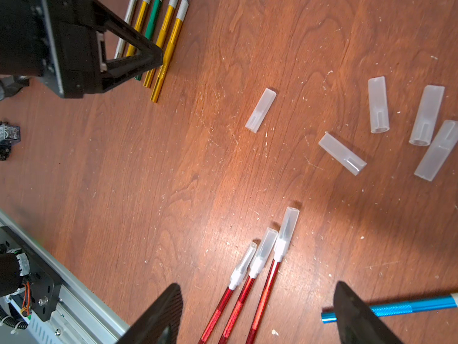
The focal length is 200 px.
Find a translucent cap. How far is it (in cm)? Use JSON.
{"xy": [291, 214], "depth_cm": 18.3}
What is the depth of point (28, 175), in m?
0.362
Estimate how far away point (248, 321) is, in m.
0.207
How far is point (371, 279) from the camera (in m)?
0.167
